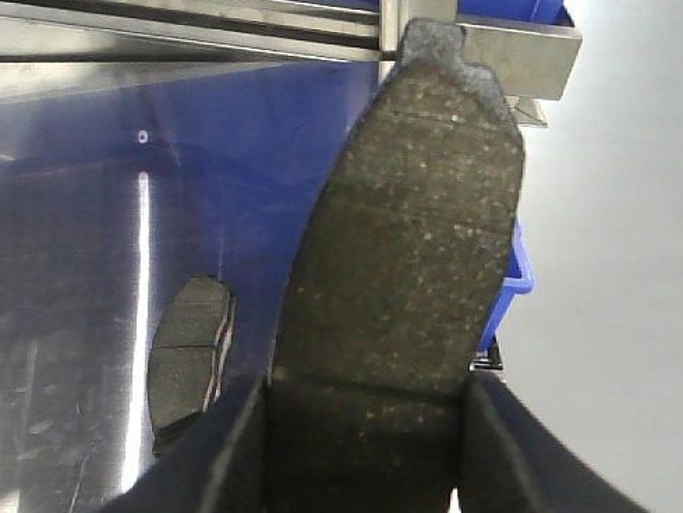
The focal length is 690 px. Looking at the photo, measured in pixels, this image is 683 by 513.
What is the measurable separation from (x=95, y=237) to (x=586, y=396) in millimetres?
1094

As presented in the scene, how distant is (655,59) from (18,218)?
221.9cm

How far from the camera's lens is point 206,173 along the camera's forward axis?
1.605 feet

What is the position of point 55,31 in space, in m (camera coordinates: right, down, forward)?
(-0.245, -0.193, 0.601)

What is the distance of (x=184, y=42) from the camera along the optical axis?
1.994 ft

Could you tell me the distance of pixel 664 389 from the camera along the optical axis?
1302 millimetres

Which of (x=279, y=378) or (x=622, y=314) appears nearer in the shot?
(x=279, y=378)

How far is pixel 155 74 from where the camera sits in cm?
59.3

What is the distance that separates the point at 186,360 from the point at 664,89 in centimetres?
208.8

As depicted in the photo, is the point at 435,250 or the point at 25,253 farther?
the point at 25,253

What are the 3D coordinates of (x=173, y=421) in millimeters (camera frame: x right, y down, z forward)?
(-78, 77, 323)

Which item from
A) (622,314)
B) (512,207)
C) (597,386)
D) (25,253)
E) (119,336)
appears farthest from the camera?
(622,314)

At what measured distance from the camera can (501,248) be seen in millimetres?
112

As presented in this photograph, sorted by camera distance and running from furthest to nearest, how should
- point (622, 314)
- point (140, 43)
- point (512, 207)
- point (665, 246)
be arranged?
point (665, 246) → point (622, 314) → point (140, 43) → point (512, 207)

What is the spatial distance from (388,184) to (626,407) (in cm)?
131.2

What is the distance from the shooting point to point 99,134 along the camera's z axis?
0.53 m

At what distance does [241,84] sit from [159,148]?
106mm

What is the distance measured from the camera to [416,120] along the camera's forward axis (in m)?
0.11

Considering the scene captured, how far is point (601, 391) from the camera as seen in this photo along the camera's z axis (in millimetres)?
1304

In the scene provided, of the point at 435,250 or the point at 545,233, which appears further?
the point at 545,233

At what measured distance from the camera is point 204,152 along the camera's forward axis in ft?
1.67

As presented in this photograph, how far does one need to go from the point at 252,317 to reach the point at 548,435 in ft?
0.99

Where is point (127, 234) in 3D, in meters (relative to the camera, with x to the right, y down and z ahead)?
(-0.135, -0.014, 0.441)
